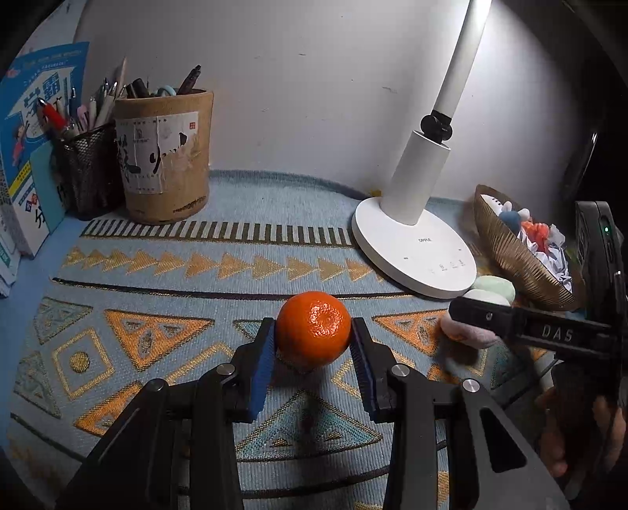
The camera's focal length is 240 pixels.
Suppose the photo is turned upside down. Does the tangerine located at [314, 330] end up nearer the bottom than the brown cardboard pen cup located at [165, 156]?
No.
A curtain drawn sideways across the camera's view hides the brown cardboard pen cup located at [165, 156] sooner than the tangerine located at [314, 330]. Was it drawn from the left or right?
Left.
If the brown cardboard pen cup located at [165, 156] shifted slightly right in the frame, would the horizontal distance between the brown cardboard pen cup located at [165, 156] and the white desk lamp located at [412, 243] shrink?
Yes.
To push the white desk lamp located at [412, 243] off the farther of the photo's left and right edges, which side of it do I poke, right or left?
Right.
